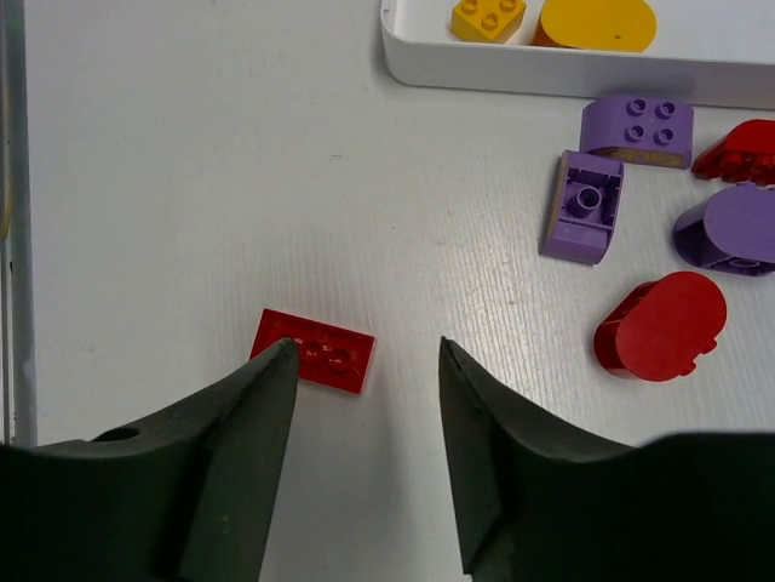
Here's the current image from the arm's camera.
**Question:** Between the red lego at x=334, y=354 and the white tray at x=719, y=69, which sits farther from the robot's fingertips?
**Answer:** the white tray

**Question:** The yellow lego at x=480, y=21 stays where it is. Does the white tray at x=719, y=69 need to be moved left or right to reach it?
**Answer:** left

**Question:** Moving forward 100mm, would the gripper's fingertips go farther than the yellow lego at x=480, y=21? (yes/no)
**Answer:** no

**Question:** Is the red lego at x=334, y=354 located up or down from the yellow lego at x=480, y=21, as seen in the picture?
**Answer:** down

